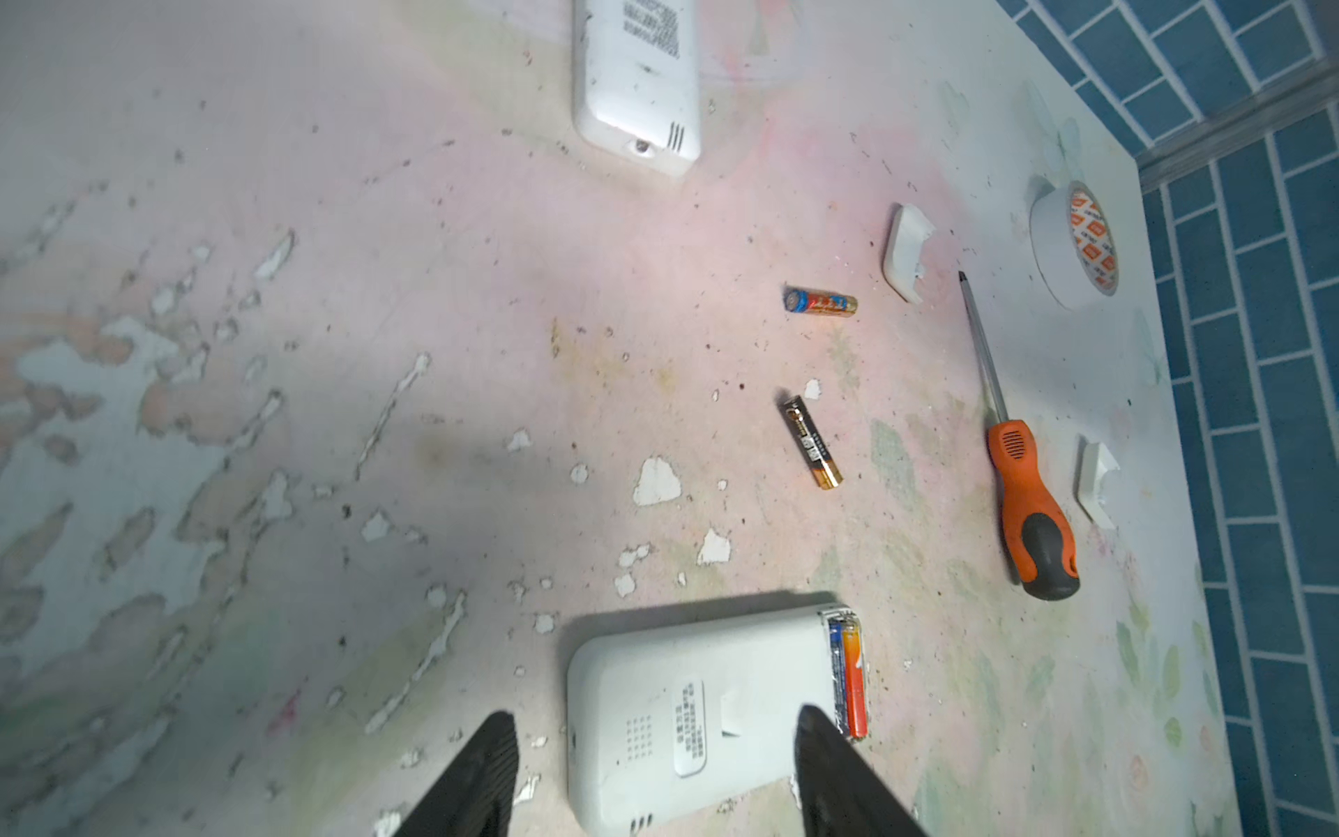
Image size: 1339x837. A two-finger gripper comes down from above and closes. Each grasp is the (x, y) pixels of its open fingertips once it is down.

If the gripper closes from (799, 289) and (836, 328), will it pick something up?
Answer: No

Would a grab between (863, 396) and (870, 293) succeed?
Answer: No

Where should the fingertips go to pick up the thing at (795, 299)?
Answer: [[812, 280], [823, 338]]

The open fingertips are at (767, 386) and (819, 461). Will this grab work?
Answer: No

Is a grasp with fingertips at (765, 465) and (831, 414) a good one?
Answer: Yes

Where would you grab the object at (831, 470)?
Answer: [[769, 377], [838, 509]]

